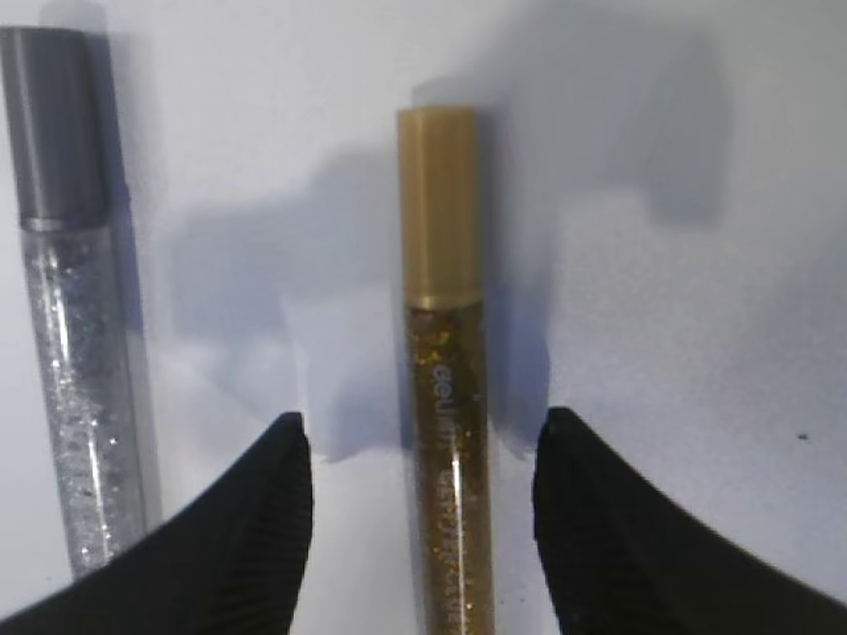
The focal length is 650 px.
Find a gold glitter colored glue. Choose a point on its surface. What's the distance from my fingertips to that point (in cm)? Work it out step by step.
Where the fingertips would meet: pixel (419, 428), depth ≈ 12.1 cm
Gold glitter colored glue: pixel (442, 277), depth ≈ 10.6 cm
Ahead = object depth - fingertip depth = 10.6 - 12.1 = -1.5 cm
Right of the fingertips ≈ 0.4 cm
Down from the fingertips ≈ -2.8 cm
Straight-line distance = √(ahead² + right² + down²) = √((-1.5)² + 0.4² + (-2.8)²) = 3.2 cm
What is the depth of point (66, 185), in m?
0.11
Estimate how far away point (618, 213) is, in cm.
11.2
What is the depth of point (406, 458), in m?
0.13
